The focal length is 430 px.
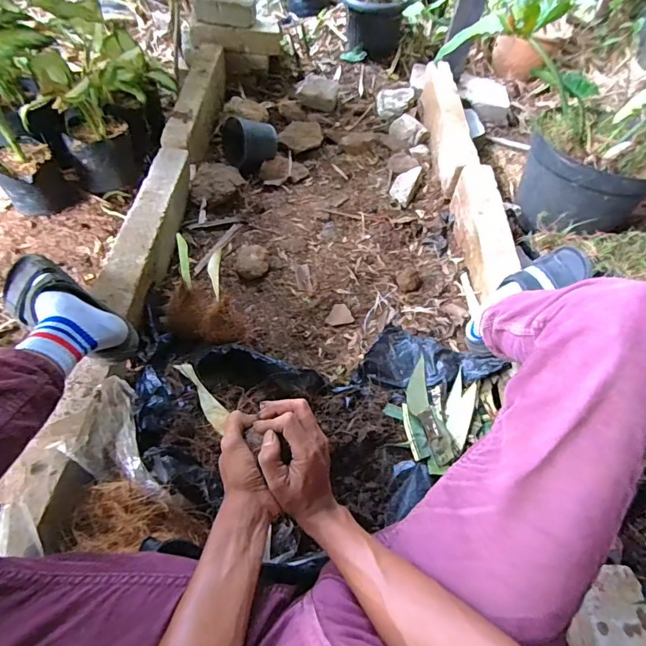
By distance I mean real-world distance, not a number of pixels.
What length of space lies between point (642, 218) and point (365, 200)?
2.855 ft

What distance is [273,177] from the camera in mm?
1312

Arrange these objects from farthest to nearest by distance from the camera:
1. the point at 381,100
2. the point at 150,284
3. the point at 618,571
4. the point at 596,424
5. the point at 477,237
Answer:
the point at 381,100, the point at 477,237, the point at 150,284, the point at 618,571, the point at 596,424

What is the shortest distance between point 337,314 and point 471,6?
1.30 m

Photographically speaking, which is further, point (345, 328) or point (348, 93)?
point (348, 93)

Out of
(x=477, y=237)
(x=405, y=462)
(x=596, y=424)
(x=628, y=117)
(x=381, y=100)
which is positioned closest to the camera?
(x=596, y=424)

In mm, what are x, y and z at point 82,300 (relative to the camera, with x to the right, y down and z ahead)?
(-391, -37, 705)

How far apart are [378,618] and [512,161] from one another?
160.4 cm

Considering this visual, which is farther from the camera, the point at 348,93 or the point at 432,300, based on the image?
the point at 348,93

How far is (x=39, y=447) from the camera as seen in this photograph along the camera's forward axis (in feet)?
1.99

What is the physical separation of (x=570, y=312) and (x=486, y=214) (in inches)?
28.41

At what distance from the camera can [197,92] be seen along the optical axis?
1.34m

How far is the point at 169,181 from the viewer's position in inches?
41.57

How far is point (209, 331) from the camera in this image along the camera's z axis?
0.89 meters

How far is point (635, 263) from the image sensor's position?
3.640 ft

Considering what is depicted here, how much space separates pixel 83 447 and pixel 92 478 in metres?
0.05

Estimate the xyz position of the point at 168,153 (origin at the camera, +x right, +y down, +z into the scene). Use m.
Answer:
(-0.409, -0.451, 1.150)

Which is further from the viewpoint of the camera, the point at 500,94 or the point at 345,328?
the point at 500,94

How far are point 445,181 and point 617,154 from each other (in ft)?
1.45

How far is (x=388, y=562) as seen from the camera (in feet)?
1.36

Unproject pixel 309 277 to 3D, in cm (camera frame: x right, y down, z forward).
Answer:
(-3.5, -11.4, 108.9)

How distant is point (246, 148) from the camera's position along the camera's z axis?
1259mm

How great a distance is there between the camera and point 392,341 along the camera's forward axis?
952mm
